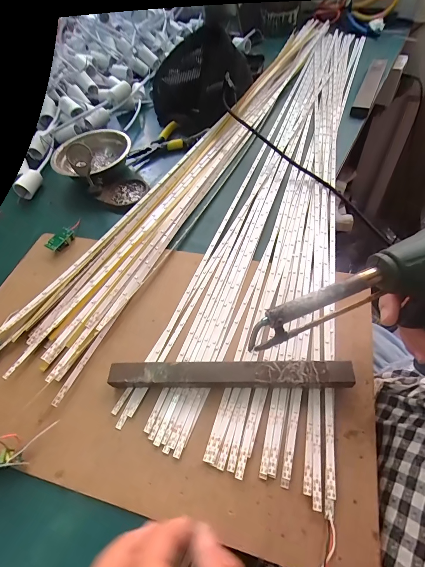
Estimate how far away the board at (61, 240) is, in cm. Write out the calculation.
Edges: (48, 248), (74, 231)
Physical span ≈ 4.2 cm
Span in pixels = √((74 - 48)² + (248 - 231)²) = 31 px
Focal length ≈ 300 px
Distance = focal length × physical span / span in pixels = 300 × 4.2 / 31 = 40.6 cm
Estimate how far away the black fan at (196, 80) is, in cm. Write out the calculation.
Edges: (235, 46), (158, 123)
Physical span ≈ 18.6 cm
Span in pixels = √((235 - 158)² + (123 - 46)²) = 109 px
Distance = focal length × physical span / span in pixels = 300 × 18.6 / 109 = 51.2 cm
